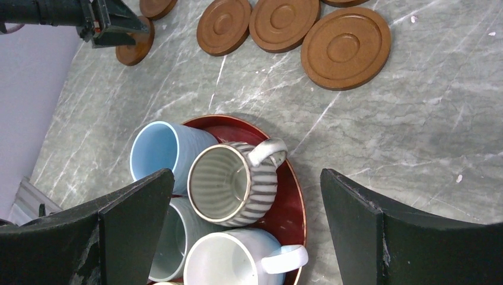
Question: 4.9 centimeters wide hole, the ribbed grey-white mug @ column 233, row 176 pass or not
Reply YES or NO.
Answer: NO.

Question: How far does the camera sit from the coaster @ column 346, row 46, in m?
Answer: Approx. 0.326 meters.

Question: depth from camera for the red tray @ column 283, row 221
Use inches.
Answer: Approx. 12.7 inches.

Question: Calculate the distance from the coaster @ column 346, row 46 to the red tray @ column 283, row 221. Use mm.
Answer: Approx. 235 millimeters.

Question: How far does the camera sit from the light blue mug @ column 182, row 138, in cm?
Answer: Approx. 32.2 centimeters.

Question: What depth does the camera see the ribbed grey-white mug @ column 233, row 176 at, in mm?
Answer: Approx. 347 millimeters.

